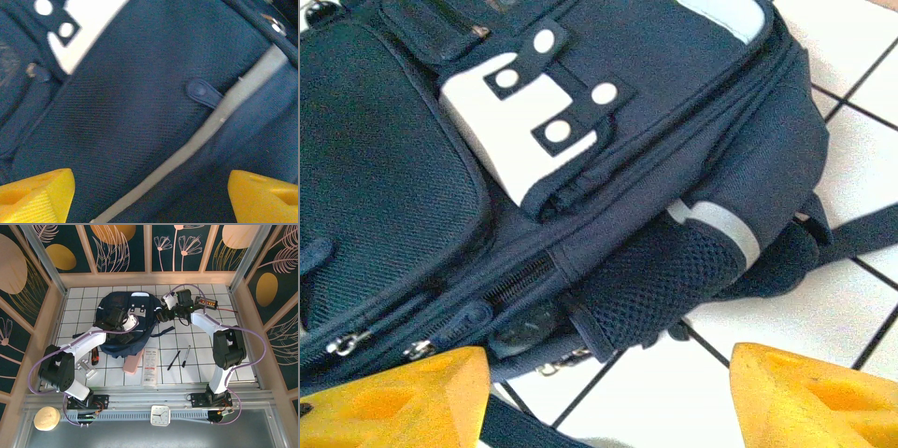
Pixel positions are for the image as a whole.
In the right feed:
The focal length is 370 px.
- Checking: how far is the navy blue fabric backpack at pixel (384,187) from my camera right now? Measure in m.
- It's roughly 0.196 m from the lens.
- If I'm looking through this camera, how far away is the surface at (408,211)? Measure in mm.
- 185 mm from the camera.
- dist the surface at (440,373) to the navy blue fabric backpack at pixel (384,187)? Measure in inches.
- They're about 6.1 in apart.
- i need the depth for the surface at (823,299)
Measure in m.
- The surface at (823,299) sits about 0.216 m away.
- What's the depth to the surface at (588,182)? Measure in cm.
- The surface at (588,182) sits about 17.8 cm away.
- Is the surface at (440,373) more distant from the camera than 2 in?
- Yep
